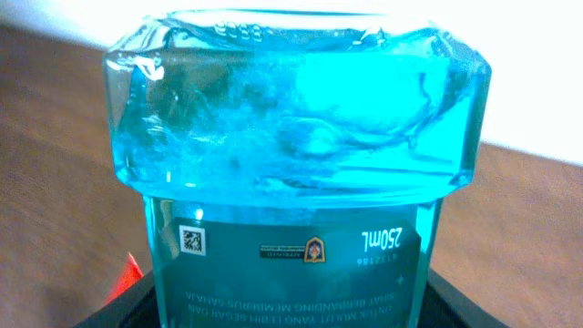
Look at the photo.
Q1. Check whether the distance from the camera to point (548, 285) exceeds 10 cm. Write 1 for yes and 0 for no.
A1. 1

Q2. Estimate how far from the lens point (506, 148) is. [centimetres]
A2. 27.6 cm

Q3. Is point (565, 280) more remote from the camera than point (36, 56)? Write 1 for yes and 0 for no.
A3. 0

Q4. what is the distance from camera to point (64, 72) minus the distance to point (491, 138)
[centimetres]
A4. 13.0 cm

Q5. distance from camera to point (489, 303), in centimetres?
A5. 22.8 cm

